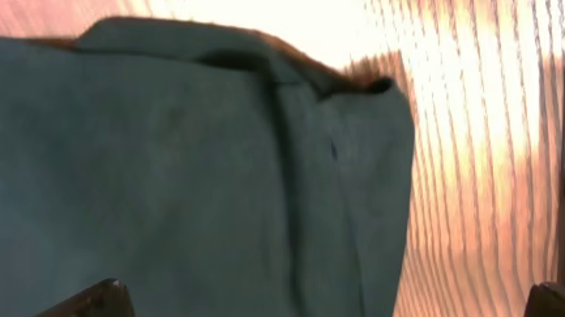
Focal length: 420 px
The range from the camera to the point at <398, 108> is 20 centimetres.
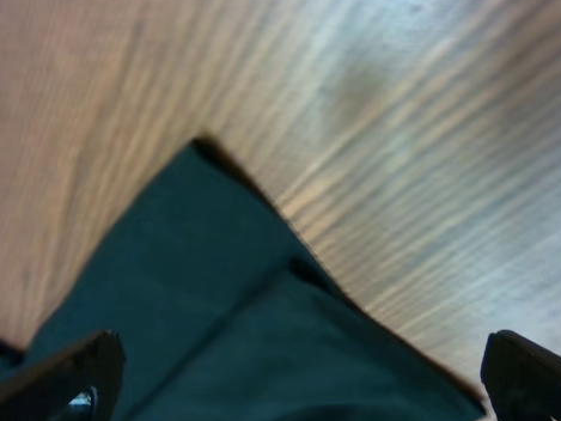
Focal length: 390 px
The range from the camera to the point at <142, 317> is 31 centimetres.
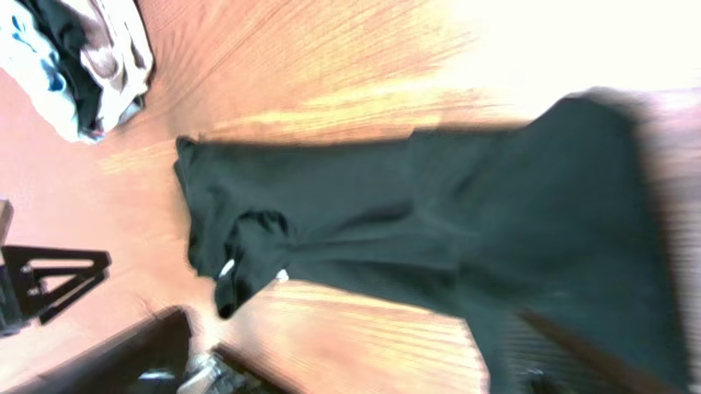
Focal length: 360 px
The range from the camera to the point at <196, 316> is 67 centimetres.
